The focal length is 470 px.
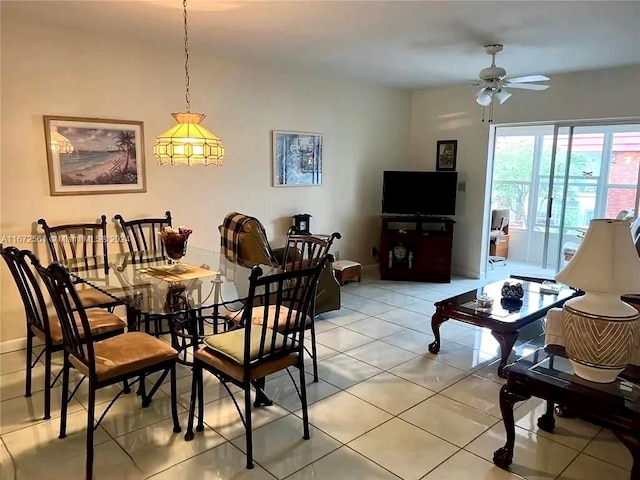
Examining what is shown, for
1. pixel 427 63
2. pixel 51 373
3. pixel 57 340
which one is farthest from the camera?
pixel 427 63

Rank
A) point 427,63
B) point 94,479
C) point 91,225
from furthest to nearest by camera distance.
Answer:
point 427,63 → point 91,225 → point 94,479

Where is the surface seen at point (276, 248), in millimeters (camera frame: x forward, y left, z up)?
(5301, 492, -96)

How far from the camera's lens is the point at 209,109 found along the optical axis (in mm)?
4566

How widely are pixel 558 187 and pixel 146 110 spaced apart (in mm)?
4963

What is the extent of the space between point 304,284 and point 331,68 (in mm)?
3294

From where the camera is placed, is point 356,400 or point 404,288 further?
point 404,288

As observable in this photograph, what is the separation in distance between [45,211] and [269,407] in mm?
2400

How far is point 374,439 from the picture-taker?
255cm

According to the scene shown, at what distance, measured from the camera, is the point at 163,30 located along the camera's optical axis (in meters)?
3.68

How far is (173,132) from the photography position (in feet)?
9.24

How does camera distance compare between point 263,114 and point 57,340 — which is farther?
point 263,114

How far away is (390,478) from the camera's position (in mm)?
2240

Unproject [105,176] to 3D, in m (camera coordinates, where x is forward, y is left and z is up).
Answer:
(3.96, 1.81, 0.54)

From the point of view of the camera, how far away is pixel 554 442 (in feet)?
8.41

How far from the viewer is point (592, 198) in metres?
5.83

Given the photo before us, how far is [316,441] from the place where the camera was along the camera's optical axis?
2.52 m

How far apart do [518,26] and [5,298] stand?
443 cm

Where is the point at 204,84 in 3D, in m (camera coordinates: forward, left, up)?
(4.50, 1.11, 1.49)

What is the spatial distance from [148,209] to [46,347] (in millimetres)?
1817

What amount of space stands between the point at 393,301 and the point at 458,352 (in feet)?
4.62

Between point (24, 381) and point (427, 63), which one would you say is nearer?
point (24, 381)

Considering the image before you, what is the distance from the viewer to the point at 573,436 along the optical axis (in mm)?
2627
